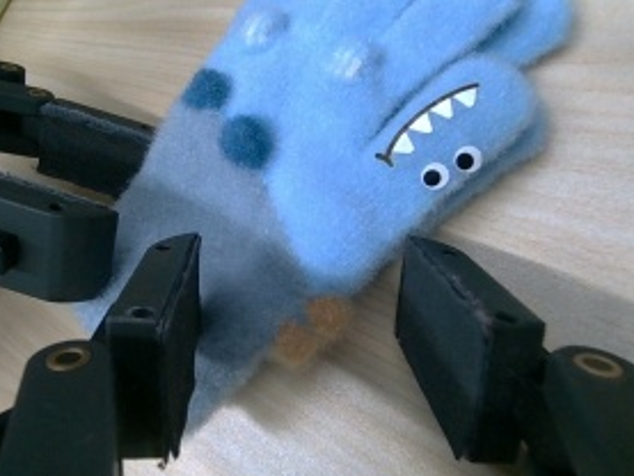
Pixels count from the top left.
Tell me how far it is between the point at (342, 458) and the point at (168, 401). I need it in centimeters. 5.5 centimetres
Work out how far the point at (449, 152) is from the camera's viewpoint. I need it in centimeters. 11.1 centimetres
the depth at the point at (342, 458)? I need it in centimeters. 11.1 centimetres
